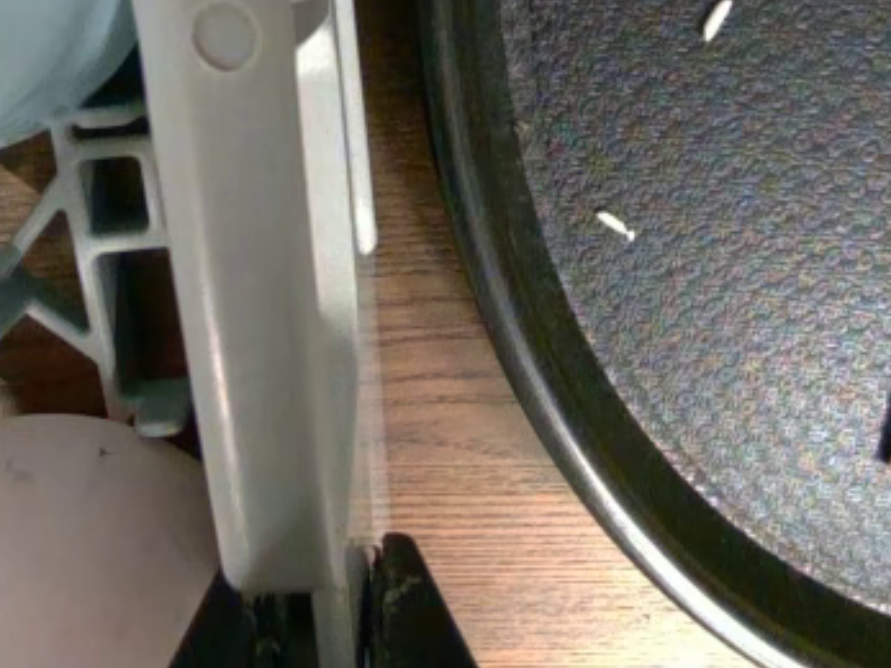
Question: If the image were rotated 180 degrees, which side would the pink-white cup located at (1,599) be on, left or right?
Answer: right

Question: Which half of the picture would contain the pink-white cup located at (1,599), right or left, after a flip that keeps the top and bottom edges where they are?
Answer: right

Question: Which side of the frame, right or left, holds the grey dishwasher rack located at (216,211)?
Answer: left

